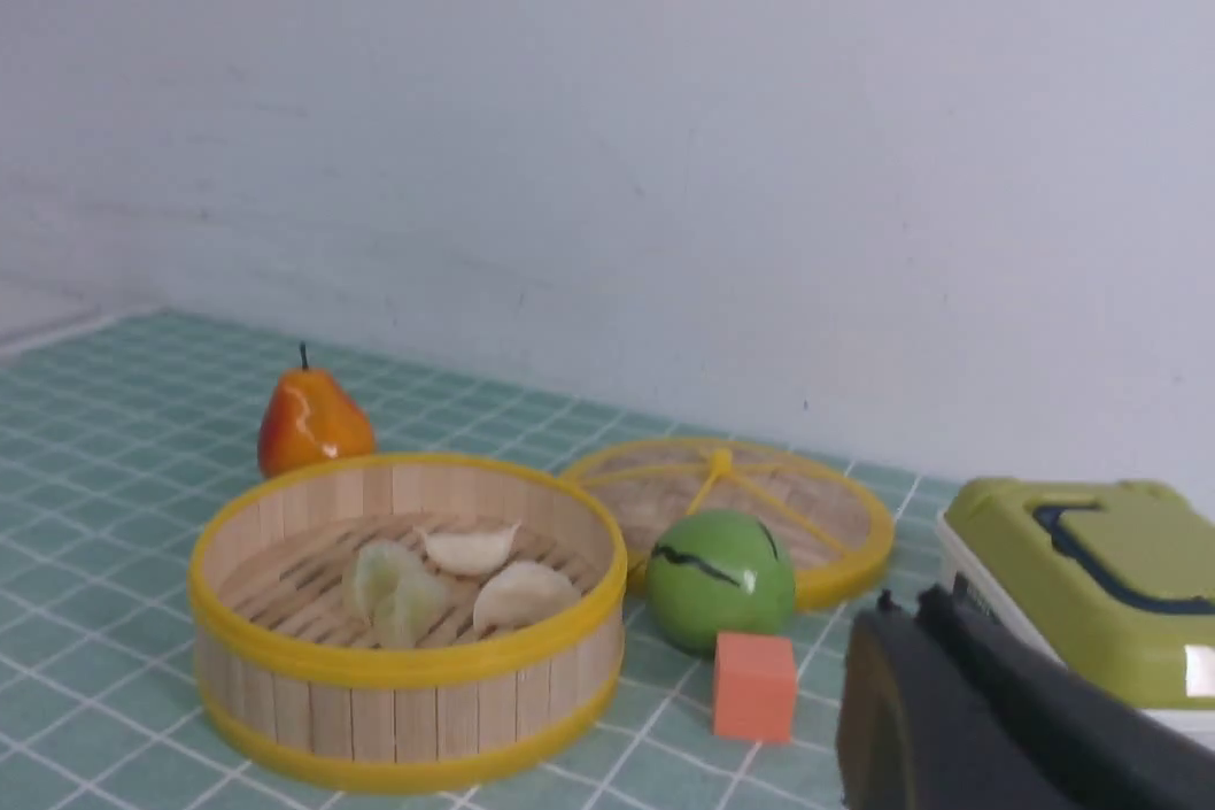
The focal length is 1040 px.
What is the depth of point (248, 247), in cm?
107.4
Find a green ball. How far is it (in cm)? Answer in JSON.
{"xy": [722, 578], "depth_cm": 53.8}
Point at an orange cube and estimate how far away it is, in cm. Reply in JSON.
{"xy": [752, 658], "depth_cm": 50.5}
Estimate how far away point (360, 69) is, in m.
0.936
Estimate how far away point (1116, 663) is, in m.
0.428
